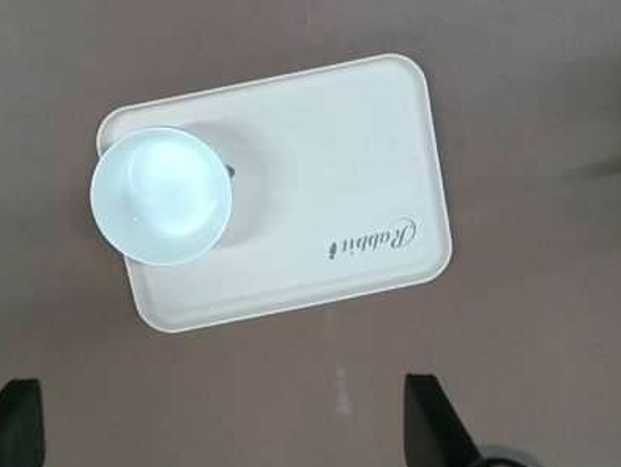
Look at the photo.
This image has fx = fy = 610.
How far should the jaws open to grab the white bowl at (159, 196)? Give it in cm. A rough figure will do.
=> 12 centimetres, roughly.
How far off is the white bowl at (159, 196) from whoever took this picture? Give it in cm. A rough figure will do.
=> Estimated at 56 centimetres.
